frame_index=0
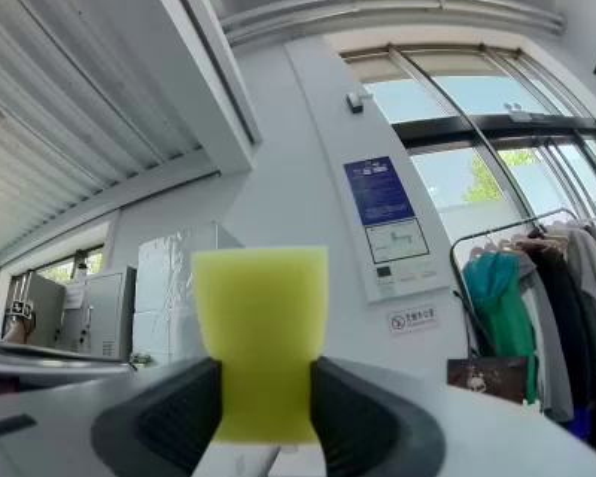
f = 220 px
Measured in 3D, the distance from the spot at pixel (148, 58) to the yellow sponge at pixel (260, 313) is 127.9cm.
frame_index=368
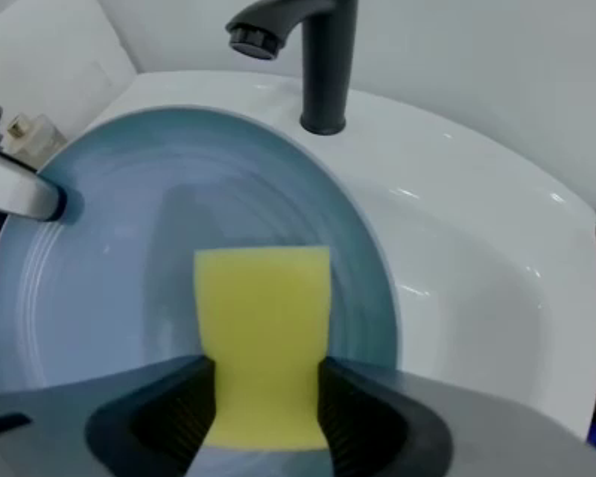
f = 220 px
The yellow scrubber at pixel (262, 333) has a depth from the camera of 8.9cm.
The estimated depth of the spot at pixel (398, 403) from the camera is 4.9cm.
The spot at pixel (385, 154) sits 19.8cm from the camera.
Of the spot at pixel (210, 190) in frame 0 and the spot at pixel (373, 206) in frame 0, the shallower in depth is the spot at pixel (373, 206) in frame 0.
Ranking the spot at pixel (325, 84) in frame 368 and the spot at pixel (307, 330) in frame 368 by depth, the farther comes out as the spot at pixel (325, 84) in frame 368.
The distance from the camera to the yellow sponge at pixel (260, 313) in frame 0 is 9.7cm.
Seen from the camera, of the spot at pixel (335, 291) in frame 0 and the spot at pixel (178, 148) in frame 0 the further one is the spot at pixel (178, 148) in frame 0.
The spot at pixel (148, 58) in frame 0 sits 74.8cm from the camera.
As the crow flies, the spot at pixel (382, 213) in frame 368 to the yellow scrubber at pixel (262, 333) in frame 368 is 15.2cm.
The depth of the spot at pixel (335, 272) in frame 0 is 116.3cm.
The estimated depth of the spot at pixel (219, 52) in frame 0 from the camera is 104.7cm.
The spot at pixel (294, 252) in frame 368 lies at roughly 9.5cm from the camera.
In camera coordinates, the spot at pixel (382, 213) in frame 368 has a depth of 19.5cm.
